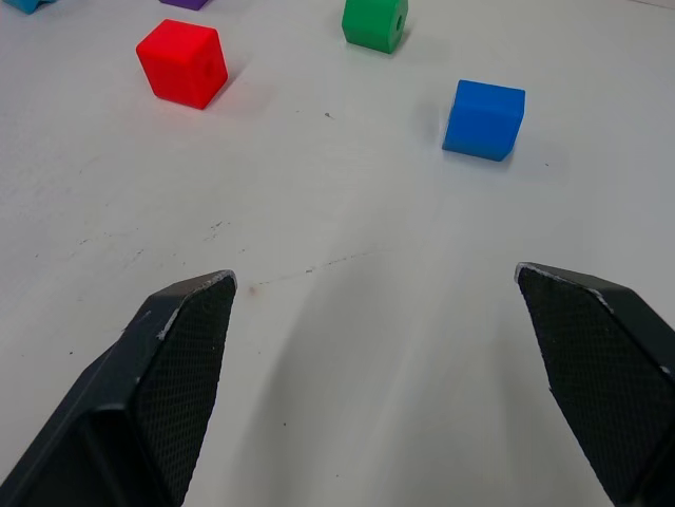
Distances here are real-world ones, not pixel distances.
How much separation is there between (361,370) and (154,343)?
0.287ft

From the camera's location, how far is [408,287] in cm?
15.5

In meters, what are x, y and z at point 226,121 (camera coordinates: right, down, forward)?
(-0.056, -0.064, 0.207)

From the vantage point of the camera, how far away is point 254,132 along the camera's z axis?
0.668 ft

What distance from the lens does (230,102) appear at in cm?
21.4

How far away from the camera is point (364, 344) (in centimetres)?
14.3

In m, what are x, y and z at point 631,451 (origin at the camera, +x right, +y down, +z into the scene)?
(0.047, 0.032, 0.065)

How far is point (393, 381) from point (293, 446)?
37 mm

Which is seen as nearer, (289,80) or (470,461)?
(470,461)

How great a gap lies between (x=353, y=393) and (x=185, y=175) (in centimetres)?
12.2

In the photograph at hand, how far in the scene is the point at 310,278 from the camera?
15.8 centimetres

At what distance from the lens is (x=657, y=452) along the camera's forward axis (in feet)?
0.198

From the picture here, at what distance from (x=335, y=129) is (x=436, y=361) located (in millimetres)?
122

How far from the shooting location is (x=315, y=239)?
16.8 centimetres

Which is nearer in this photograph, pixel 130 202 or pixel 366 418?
pixel 366 418

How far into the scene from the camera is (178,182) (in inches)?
7.34

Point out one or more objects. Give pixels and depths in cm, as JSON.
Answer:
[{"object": "blue cube", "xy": [484, 117], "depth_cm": 17.2}]

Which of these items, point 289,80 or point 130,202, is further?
point 289,80
